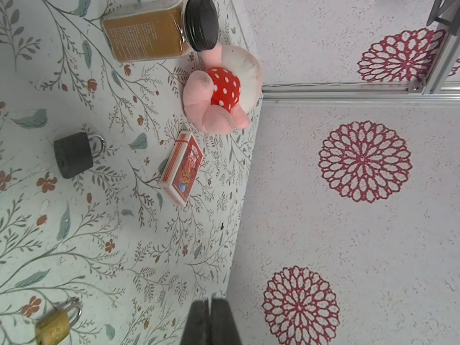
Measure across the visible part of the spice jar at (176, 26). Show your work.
True size ≈ 10.7 cm
Opposite edges: (108, 38), (218, 20)
Size in the image = sqrt((218 - 108)^2 + (38 - 20)^2) = 111 px
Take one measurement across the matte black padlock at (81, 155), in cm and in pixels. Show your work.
True size ≈ 3.2 cm
Opposite edges: (74, 134), (86, 169)
Size in the image = sqrt((86 - 74)^2 + (169 - 134)^2) = 37 px
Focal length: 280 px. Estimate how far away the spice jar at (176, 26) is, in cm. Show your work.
Distance = focal length * true size / size in the image = 280 * 10.7 / 111 = 27.0 cm
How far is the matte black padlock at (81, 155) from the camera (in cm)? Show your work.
Distance = focal length * true size / size in the image = 280 * 3.2 / 37 = 24.2 cm
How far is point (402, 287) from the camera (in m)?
0.596
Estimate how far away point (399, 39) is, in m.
0.606
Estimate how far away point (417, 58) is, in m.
0.638
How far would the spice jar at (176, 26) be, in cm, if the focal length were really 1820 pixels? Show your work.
Distance = focal length * true size / size in the image = 1820 * 10.7 / 111 = 175.4 cm
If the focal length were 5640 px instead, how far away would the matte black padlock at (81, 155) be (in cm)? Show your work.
Distance = focal length * true size / size in the image = 5640 * 3.2 / 37 = 487.8 cm
